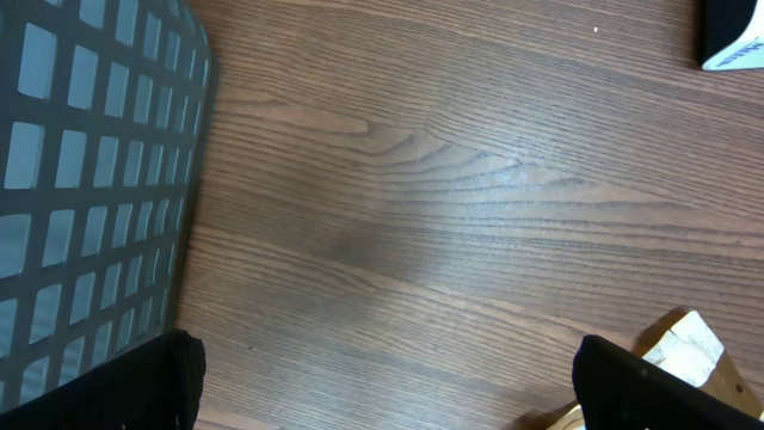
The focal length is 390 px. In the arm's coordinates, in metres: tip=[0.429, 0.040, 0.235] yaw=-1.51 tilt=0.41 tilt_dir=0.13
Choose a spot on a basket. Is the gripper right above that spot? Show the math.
Basket: pixel (97, 142)
Where the gripper would land: (390, 241)
Offset right in the picture ≈ -0.145 m
Offset up in the picture ≈ 0.064 m
Picture right, in the arm's axes = (cos(yaw), sin(yaw)) = (cos(-1.51), sin(-1.51)) = (0.061, -0.998)
Picture up, in the arm's axes = (-sin(yaw), cos(yaw)) = (0.998, 0.061)
Move = offset right · picture right + offset up · picture up = -0.145 · (0.061, -0.998) + 0.064 · (0.998, 0.061) = (0.055, 0.149) m
Goal = tip + move = (0.429, 0.040) + (0.055, 0.149) = (0.484, 0.189) m
Distance to move = √(0.055² + 0.149²) = 0.159 m
Lined up (within 0.02 m)? 0.159 ≥ 0.02, so no
